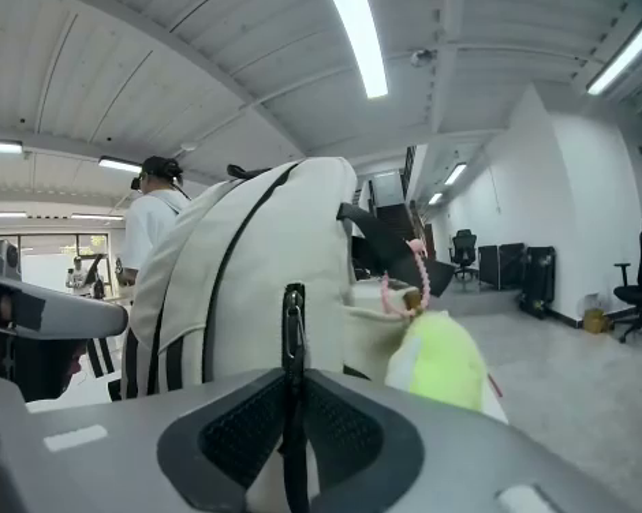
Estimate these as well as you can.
Operator: Judging from the image, how far is the backpack located at [261, 264] from the yellow-green plush charm located at [437, 362]? Report lengths in cm.
Robot: As the crow flies, the backpack located at [261, 264] to the yellow-green plush charm located at [437, 362] is 12 centimeters.
Operator: Distance of the spot at pixel [433, 208] relative to the spot at pixel [476, 183]? Report lengths in cm.
Robot: The straight-line distance between the spot at pixel [476, 183] and the spot at pixel [433, 208] is 137 centimeters.
Operator: Which of the spot at pixel [433, 208] and the backpack located at [261, 264] is at the greater distance from the camera?
Robot: Of the spot at pixel [433, 208] and the backpack located at [261, 264], the one sitting further away is the spot at pixel [433, 208].
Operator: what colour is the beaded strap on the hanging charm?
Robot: Pink
Operator: i need the depth for the yellow-green plush charm located at [437, 362]
Report lengths in cm.
Robot: Looking through the camera, the yellow-green plush charm located at [437, 362] is about 9 centimeters away.
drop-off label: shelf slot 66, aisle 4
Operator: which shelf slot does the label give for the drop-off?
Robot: The label gives shelf slot 66.
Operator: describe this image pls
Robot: A close-up wrist view of a pale bag with black trim and a fuzzy charm, in a white-walled workspace with office chairs and a person wearing a cap in the background.
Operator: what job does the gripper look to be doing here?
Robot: It seems to be handling or working on a bag, with a black zipper pull between its fingers.
